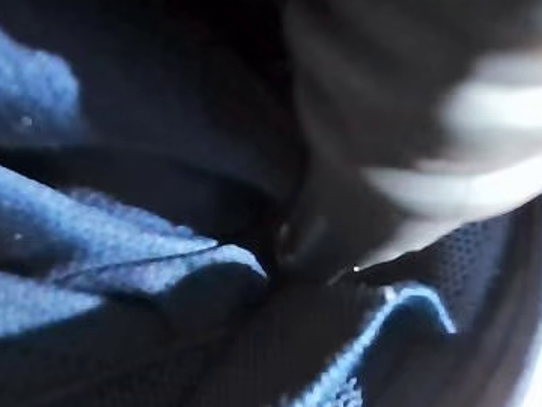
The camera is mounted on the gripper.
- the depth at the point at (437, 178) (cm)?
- 6.8 centimetres
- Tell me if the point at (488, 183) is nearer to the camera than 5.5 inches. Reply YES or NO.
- YES
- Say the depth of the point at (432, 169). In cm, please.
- 6.8 centimetres
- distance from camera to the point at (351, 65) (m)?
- 0.064 metres
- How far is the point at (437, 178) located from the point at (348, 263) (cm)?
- 1.8 centimetres
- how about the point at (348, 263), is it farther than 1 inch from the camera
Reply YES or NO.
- YES
